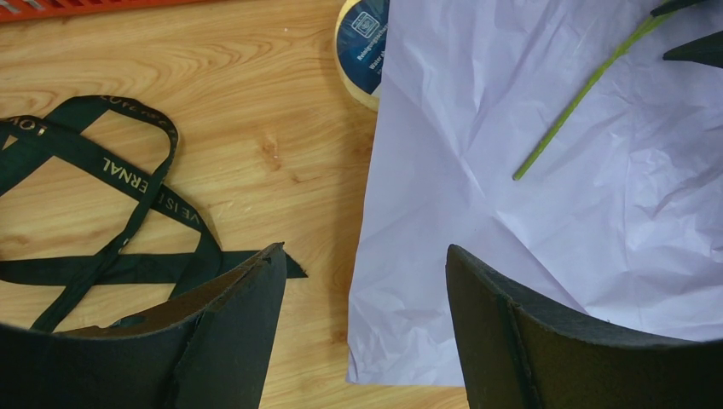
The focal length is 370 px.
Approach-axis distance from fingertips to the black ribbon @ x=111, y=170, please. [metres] 0.13
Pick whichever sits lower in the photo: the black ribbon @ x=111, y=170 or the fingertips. the fingertips
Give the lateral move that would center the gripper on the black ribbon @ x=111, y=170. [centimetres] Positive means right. -21
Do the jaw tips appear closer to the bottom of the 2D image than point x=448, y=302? no
